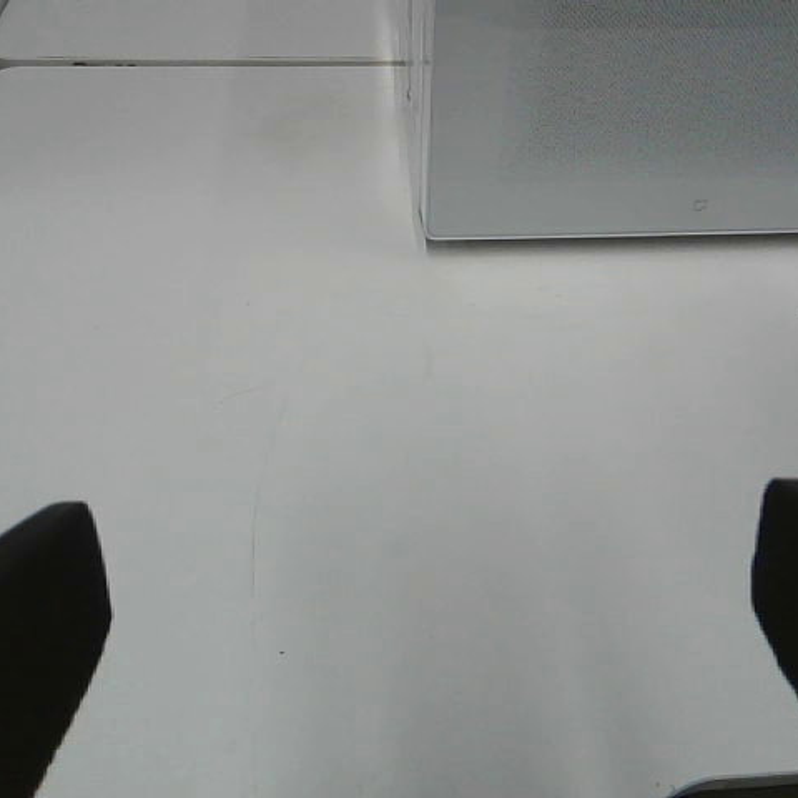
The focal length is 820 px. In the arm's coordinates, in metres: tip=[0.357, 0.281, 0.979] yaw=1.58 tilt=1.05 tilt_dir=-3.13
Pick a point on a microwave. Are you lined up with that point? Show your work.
Microwave: pixel (571, 117)
Where the gripper would land if lowered straight down: below the picture
Error right in the picture ≈ 0.083 m
Error up in the picture ≈ 0.363 m
Picture right, in the arm's axes = (cos(yaw), sin(yaw)) = (cos(1.58), sin(1.58)) = (-0.009, 1.000)
Picture up, in the arm's axes = (-sin(yaw), cos(yaw)) = (-1.000, -0.009)
Move = error right · picture right + error up · picture up = 0.083 · (-0.009, 1.000) + 0.363 · (-1.000, -0.009) = (-0.364, 0.080) m
Goal = tip + move = (0.357, 0.281) + (-0.364, 0.080) = (-0.007, 0.361) m
Length of the move = √((-0.364)² + 0.080²) = 0.373 m
Lined up (within 0.02 m)? 0.373 ≥ 0.02, so no
